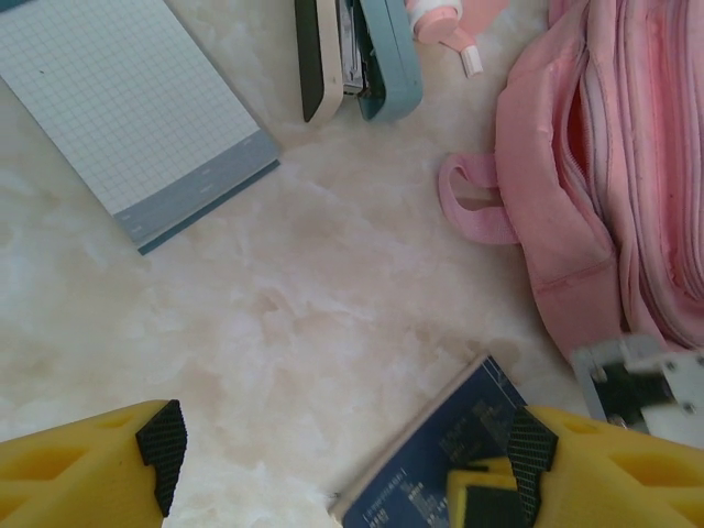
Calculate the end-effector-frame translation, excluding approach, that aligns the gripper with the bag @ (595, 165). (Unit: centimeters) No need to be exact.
right: 14 centimetres, then up: 2 centimetres

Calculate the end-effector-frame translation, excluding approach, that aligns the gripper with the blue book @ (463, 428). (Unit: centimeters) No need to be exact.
right: 7 centimetres, then down: 13 centimetres

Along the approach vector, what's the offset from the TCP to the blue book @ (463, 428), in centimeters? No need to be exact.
12 centimetres

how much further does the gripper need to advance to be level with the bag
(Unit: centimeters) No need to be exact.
17 centimetres

